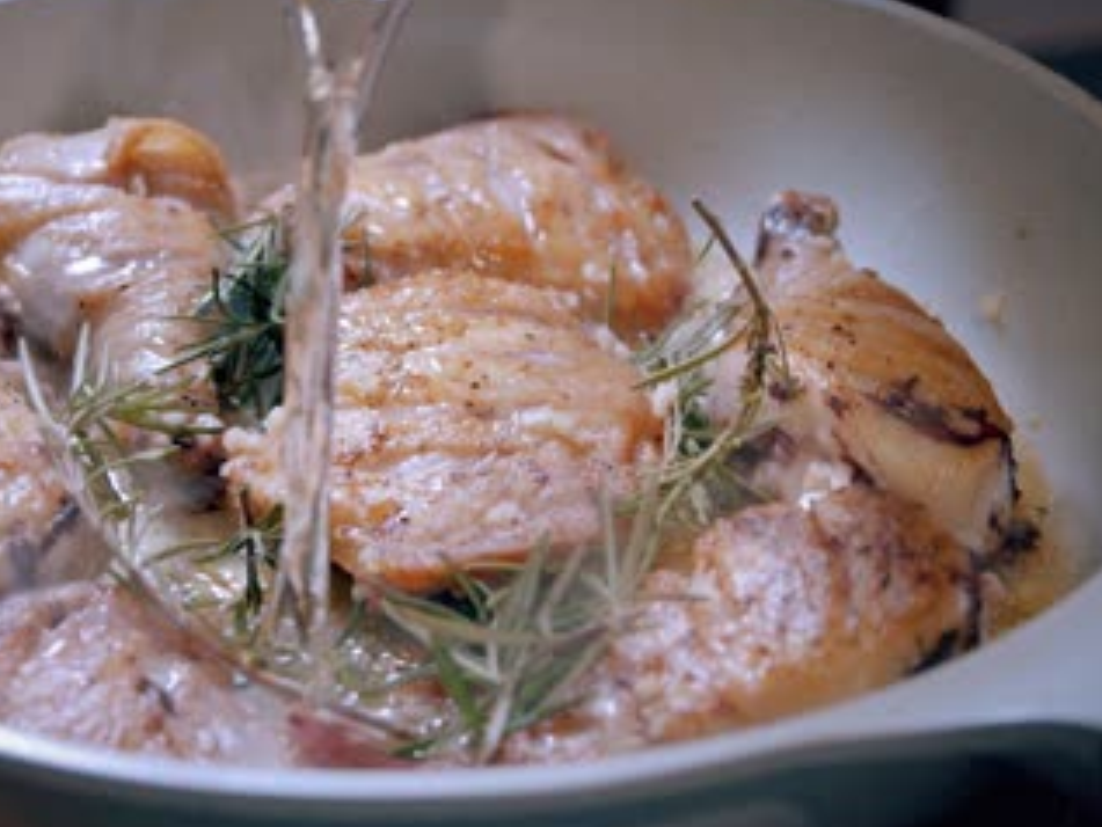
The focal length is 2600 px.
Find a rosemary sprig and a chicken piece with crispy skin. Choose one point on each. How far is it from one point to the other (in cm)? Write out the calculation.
Rosemary sprig: at (130, 519), depth: about 49.3 cm
Chicken piece with crispy skin: at (770, 623), depth: about 42.1 cm
Gap in the image plane: about 11.3 cm
Depth gap = 49.3 - 42.1 = 7.2 cm
Distance = sqrt(gap in the image plane^2 + depth gap^2) = sqrt(11.3^2 + 7.2^2) = 13.4 cm
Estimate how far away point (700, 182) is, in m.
0.61
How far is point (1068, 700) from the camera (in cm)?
37.7
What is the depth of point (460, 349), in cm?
50.2
